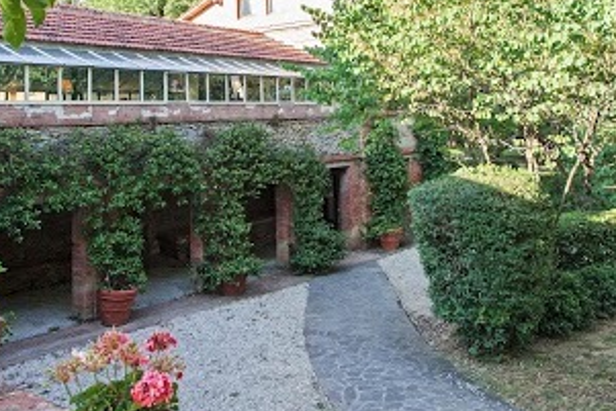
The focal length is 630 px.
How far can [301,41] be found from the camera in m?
18.0

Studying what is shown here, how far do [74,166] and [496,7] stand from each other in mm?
6624

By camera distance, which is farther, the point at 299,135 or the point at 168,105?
the point at 299,135

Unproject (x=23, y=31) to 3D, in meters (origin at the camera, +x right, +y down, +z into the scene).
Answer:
(-0.95, -0.59, 2.22)

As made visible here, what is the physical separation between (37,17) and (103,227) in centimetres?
867

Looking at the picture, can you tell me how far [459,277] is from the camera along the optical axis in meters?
7.81

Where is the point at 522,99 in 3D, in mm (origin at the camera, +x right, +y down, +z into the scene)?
(3041, -1502, 8452)

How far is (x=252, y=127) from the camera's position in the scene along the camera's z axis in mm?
12556

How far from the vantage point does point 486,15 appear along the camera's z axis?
322 inches

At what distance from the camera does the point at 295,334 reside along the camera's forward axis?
31.5 feet

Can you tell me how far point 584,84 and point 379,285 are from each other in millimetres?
5778

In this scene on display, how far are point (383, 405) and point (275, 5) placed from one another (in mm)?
14739

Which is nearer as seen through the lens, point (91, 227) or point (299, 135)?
point (91, 227)

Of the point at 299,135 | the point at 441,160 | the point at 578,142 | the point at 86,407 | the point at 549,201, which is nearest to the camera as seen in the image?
the point at 86,407

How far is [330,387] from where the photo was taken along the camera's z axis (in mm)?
7520

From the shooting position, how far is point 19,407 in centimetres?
364

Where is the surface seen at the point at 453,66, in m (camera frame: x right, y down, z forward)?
(2.18, -2.08, 9.04)

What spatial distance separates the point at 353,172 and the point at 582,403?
32.1 ft

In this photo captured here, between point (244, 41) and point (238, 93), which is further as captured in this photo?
point (244, 41)

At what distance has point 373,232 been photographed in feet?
51.8

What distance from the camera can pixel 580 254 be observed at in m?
10.4

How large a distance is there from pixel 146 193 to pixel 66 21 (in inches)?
162

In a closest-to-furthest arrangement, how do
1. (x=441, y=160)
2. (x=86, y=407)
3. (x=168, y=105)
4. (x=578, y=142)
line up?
(x=86, y=407)
(x=578, y=142)
(x=168, y=105)
(x=441, y=160)
